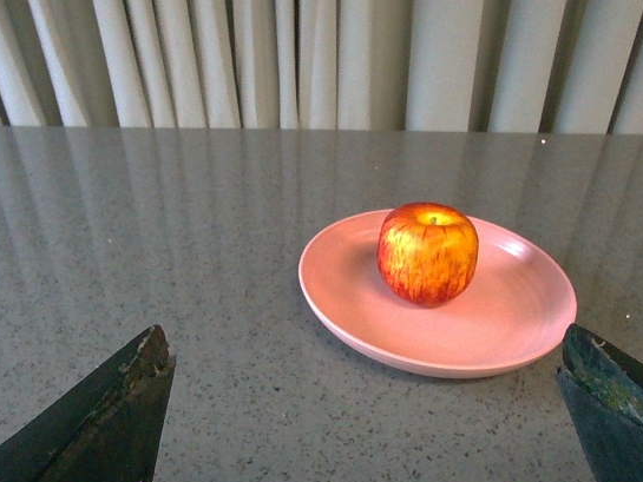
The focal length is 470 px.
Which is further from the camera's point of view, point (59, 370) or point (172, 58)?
point (172, 58)

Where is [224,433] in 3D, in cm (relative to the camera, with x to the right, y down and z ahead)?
(-5.2, 10.3, 25.3)

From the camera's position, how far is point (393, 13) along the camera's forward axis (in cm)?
64.2

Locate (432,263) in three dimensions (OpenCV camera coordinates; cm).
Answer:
(7.3, 1.5, 31.2)

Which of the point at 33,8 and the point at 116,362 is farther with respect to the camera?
the point at 33,8

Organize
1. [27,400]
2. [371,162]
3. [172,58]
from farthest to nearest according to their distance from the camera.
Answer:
[172,58] → [371,162] → [27,400]

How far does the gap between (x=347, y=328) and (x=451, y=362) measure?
70 millimetres

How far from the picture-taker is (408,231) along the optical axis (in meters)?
0.32

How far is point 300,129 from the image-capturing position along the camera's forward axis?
71.8cm

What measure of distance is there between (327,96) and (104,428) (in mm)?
657

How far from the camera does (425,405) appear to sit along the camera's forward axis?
272 mm

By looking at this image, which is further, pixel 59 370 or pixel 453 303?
pixel 453 303

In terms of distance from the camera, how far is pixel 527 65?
2.163 ft

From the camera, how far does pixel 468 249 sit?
1.039 feet

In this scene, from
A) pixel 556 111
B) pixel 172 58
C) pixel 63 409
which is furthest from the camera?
pixel 556 111

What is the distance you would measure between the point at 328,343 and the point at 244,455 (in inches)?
3.71

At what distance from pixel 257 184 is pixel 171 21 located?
0.28m

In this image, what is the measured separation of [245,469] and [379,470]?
6.7 centimetres

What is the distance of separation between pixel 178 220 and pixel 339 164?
0.746 ft

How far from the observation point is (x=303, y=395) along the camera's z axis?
0.28m

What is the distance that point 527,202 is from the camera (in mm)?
512

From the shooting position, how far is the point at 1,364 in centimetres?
29.3

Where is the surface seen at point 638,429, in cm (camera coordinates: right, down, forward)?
(5.2, 3.1, 7.8)
